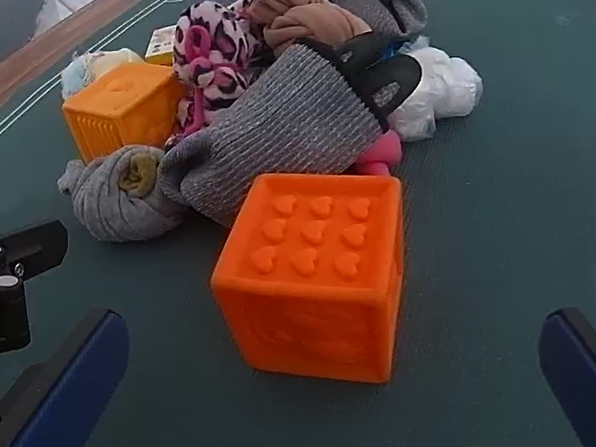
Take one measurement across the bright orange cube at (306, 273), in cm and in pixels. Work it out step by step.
Actual span ≈ 7.1 cm
Opposite edges: (296, 375), (317, 174)
Apparent span = √((317 − 296)² + (375 − 174)²) = 202 px
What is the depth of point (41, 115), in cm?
35.3
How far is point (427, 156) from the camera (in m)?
0.256
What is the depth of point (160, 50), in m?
0.305
